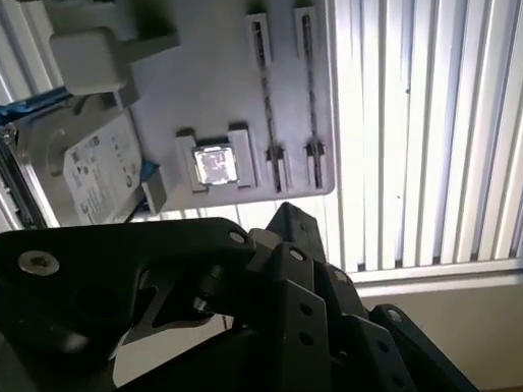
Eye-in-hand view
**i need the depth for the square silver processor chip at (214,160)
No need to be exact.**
Maybe 35 centimetres.

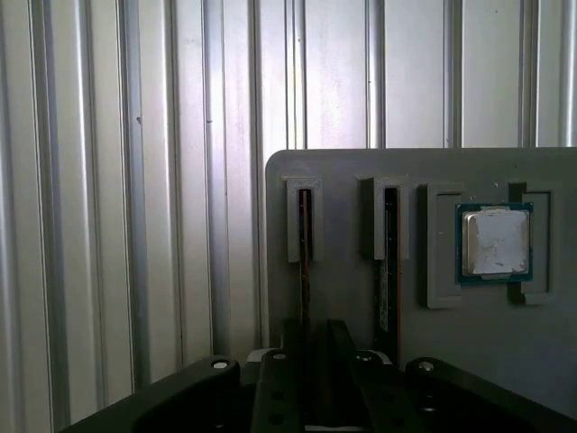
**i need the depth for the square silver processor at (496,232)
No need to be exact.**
Maybe 16 centimetres.

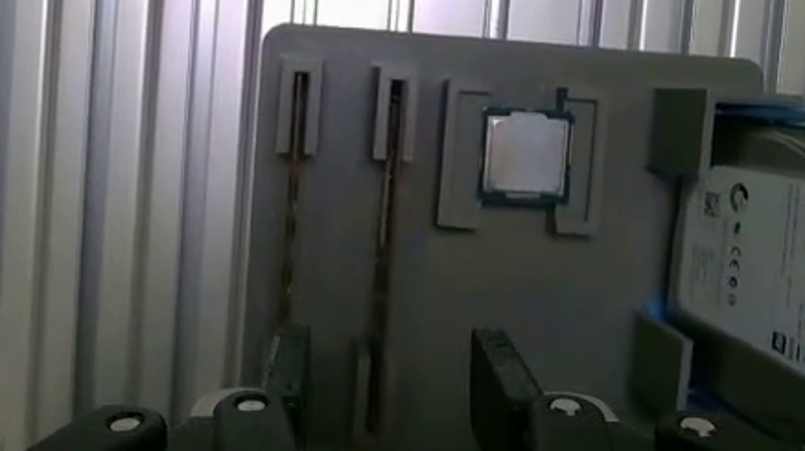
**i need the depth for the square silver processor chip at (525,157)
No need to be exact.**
Maybe 28 centimetres.

